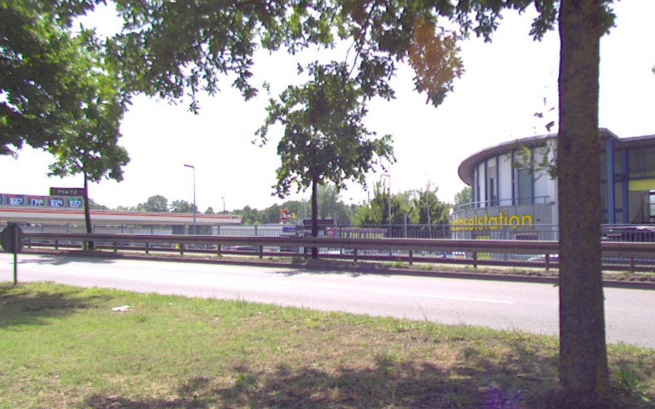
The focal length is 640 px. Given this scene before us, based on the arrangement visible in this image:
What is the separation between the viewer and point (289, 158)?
20.0 meters

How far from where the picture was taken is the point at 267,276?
17.2 meters

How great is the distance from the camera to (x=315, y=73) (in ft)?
21.0

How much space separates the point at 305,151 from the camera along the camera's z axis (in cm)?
2053

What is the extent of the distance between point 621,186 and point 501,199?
574cm

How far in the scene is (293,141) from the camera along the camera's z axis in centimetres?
2030

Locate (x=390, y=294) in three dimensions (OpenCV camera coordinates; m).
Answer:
(1.25, 1.72, 12.60)

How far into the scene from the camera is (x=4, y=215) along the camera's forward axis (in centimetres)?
5604

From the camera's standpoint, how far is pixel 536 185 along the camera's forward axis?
2902cm

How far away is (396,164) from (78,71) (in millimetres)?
9986

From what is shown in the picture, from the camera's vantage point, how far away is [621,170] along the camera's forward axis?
101 ft

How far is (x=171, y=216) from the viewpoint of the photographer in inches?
2668

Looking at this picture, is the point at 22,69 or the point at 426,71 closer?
the point at 426,71

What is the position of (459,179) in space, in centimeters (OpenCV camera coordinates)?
(773, -144, 3707)

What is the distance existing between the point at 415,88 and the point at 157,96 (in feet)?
8.47

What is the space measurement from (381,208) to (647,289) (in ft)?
109

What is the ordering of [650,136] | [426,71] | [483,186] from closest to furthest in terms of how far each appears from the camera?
[426,71] → [650,136] → [483,186]

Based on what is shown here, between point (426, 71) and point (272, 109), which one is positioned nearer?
point (426, 71)

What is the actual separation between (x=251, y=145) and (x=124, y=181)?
32.2ft

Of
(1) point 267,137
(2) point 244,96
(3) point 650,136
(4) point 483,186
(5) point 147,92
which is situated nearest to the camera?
(5) point 147,92

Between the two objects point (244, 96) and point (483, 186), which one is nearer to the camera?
point (244, 96)

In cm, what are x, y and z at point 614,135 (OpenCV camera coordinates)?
(1229, -289, 2641)

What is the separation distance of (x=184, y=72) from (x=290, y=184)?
16884 millimetres
